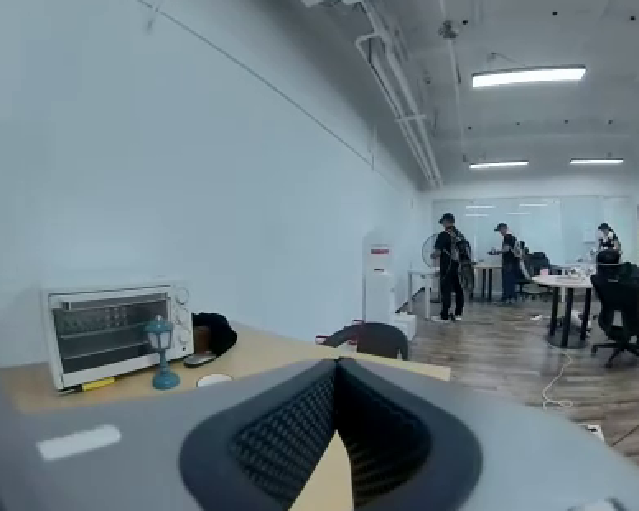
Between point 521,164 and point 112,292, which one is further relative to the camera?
point 521,164

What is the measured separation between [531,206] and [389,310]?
4.285m

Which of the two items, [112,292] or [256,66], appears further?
[256,66]

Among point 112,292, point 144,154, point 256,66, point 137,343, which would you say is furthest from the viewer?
point 256,66

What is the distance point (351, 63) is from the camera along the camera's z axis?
2.393 metres

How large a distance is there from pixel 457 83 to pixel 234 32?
2.372 metres

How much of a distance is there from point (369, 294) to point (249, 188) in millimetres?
1777

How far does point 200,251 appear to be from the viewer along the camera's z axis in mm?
1075

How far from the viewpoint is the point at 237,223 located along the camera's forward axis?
49.45 inches

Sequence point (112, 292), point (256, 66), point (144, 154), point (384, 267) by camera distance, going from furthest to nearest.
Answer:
point (384, 267)
point (256, 66)
point (144, 154)
point (112, 292)

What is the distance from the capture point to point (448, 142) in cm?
451.6

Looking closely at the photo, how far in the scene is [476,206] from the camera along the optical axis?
179.40 inches

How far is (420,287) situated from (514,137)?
372.6 cm

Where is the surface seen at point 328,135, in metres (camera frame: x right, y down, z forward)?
(0.066, -1.024, 1.998)

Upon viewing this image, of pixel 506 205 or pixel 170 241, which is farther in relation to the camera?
pixel 506 205

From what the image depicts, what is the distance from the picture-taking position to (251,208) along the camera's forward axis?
4.344ft

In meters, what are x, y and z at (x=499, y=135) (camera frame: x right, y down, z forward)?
(3.648, -2.430, 3.992)

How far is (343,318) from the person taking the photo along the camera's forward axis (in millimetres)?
2267

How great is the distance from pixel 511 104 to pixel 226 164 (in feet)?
15.598

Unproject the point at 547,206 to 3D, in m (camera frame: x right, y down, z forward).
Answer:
(4.768, -0.981, 3.946)

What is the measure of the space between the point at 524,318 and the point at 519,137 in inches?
144.75

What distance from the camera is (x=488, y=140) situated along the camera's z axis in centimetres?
419.9

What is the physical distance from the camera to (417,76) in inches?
115.38
